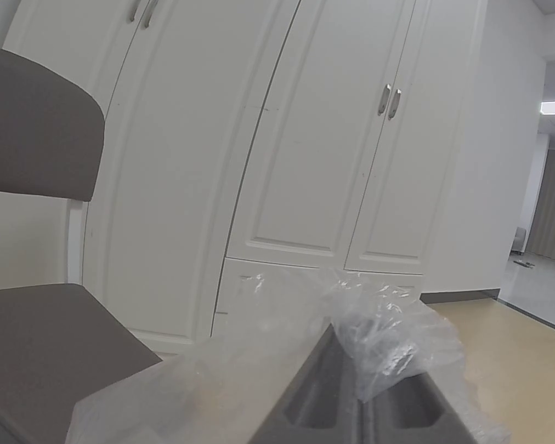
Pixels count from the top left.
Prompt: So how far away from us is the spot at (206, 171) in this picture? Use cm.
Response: It's roughly 79.1 centimeters from the lens.

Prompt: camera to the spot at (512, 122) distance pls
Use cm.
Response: 166.6 centimeters from the camera.

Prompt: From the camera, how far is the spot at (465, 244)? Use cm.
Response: Close to 184.1 centimeters.

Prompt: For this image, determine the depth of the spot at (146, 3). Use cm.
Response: Close to 62.2 centimeters.

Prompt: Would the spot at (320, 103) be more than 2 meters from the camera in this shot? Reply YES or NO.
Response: NO

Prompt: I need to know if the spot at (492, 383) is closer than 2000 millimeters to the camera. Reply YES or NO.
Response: YES

